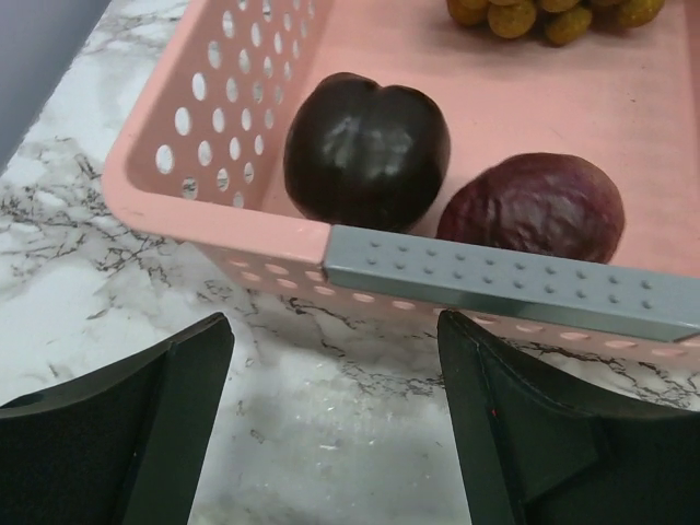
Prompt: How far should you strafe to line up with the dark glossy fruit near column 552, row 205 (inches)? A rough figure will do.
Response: Approximately 3 inches right.

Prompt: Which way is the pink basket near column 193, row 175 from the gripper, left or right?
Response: It's left for the pink basket near column 193, row 175.

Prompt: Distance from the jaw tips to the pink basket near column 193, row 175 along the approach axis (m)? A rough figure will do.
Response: Roughly 0.04 metres.

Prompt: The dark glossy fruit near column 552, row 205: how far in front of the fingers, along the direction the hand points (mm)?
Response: Roughly 15 millimetres ahead of the tips.

